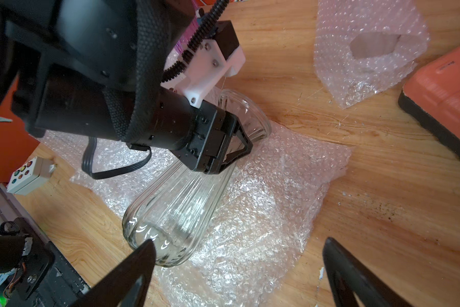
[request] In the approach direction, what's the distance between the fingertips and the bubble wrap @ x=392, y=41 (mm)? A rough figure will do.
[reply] About 147 mm along the axis.
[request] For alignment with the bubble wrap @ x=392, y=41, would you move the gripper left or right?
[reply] It's right for the bubble wrap @ x=392, y=41.
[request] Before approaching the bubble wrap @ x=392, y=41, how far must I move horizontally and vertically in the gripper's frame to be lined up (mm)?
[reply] Move 158 mm to the right and 103 mm up.
